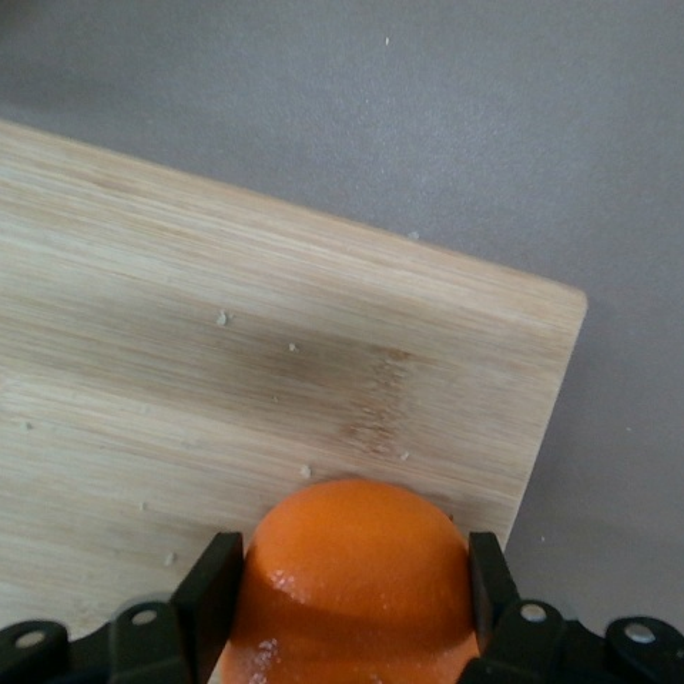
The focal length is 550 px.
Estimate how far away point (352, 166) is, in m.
0.177
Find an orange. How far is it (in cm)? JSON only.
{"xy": [354, 592], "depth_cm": 13.2}
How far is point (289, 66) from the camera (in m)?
0.171
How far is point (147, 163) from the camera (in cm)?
16.5
